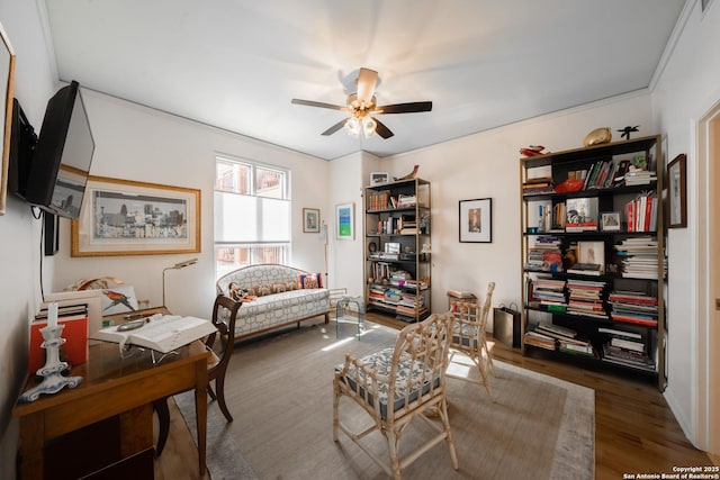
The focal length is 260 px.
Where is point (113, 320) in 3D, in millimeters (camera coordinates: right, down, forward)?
(-1850, 607, 1921)

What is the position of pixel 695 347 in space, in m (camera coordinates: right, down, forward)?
(2.13, 0.68, 1.62)

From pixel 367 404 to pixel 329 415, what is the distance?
703 millimetres

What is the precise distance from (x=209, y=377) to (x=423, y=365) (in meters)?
1.44

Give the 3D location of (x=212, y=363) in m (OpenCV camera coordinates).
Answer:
(-1.04, 0.87, 1.81)

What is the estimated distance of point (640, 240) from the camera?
2309mm

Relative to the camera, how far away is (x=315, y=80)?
2.45 metres

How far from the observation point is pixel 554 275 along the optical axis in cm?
275

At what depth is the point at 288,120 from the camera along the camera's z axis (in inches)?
130

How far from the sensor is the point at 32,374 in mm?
1062

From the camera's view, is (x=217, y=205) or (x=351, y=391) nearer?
(x=351, y=391)

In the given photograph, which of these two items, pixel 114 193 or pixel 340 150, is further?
pixel 340 150

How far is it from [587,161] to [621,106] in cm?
61

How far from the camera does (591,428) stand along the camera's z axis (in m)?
1.77

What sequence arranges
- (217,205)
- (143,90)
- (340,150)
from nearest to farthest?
(143,90)
(217,205)
(340,150)

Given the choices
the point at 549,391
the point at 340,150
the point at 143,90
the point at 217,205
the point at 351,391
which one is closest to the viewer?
the point at 351,391

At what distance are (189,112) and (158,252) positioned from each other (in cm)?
173

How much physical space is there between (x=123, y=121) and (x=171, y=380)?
3.08m

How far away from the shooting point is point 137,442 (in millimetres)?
1159

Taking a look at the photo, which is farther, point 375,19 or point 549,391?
point 549,391

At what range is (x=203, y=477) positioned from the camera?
143 centimetres

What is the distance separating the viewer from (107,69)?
91.7 inches

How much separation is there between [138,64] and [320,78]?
1.59 metres
